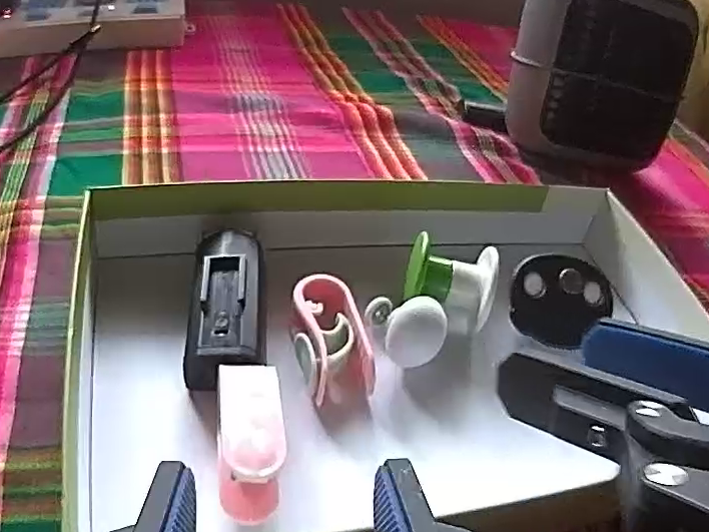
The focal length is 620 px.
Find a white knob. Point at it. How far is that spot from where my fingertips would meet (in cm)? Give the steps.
Where the fingertips would meet: pixel (282, 481), depth ≈ 13.1 cm
White knob: pixel (417, 329), depth ≈ 20.9 cm
Forward = object depth - fingertip depth = 20.9 - 13.1 = 7.8 cm
Right of the fingertips ≈ 4.6 cm
Down from the fingertips ≈ -3.2 cm
Straight-line distance = √(forward² + right² + down²) = √(7.8² + 4.6² + (-3.2)²) = 9.6 cm
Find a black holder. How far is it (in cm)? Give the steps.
Location: (226, 307)
Opposite edges: (190, 310), (260, 310)
Size in pixels = 260 - 190 = 70 px
Real size ≈ 2.3 cm
Distance = focal length × real size / size in pixels = 620 × 2.3 / 70 = 20.4 cm
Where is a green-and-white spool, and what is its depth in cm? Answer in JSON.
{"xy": [450, 274], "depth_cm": 22.3}
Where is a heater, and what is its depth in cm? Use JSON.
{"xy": [600, 66], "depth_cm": 30.4}
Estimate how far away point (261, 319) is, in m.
0.208
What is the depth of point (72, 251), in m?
0.248
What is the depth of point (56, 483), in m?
0.175
